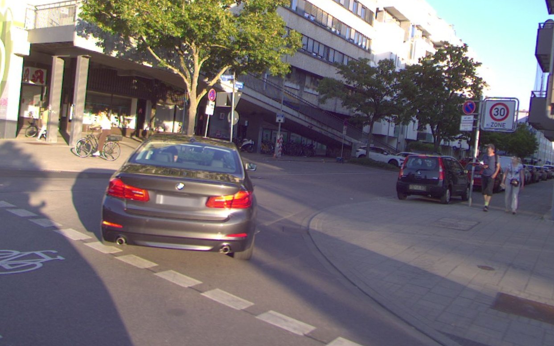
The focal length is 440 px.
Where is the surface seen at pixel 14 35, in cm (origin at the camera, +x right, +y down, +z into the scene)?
(-1275, -644, 2134)

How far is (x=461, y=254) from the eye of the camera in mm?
7078

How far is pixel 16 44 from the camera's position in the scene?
21.1m

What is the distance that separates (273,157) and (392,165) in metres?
11.0

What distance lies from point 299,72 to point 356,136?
9.93 metres

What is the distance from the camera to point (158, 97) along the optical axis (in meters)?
36.8

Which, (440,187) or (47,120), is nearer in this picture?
(440,187)

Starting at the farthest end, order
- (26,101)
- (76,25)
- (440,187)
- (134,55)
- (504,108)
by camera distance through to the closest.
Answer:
(26,101) → (134,55) → (76,25) → (440,187) → (504,108)

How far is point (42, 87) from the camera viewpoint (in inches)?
1295

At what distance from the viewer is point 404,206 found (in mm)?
12800

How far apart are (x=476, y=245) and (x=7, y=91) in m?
22.1

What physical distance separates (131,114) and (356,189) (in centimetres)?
2445

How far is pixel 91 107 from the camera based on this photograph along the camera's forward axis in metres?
38.7

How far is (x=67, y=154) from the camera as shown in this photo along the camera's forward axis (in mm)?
17846

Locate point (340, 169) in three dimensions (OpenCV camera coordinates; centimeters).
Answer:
(420, -24, 2880)

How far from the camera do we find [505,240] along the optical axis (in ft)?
27.3

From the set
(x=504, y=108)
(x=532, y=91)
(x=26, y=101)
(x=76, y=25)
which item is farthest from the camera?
(x=26, y=101)

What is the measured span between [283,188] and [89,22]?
10945 millimetres

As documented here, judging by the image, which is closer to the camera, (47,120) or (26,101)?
(47,120)

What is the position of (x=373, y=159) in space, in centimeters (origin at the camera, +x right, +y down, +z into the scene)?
(825, -114, 3734)

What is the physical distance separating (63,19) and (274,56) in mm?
10088

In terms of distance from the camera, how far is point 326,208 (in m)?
11.5
